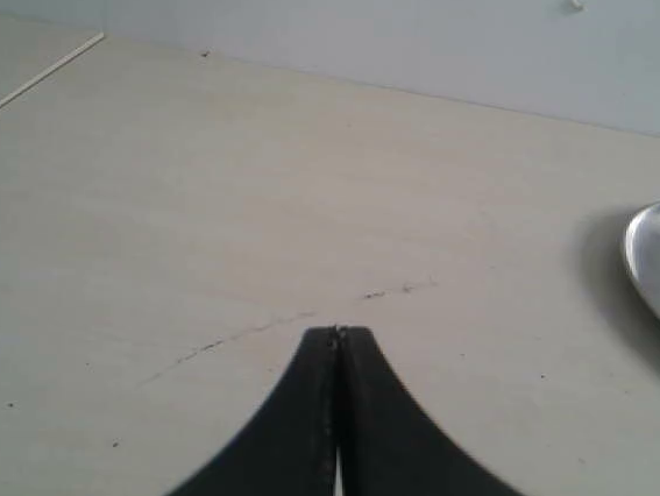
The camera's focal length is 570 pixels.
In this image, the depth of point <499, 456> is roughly 0.306 meters.
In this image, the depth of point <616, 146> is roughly 0.622 meters.
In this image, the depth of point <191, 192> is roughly 0.458 meters.
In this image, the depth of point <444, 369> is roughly 0.347 meters.
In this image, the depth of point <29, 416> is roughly 0.293 meters.
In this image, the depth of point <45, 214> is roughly 0.416 meters.
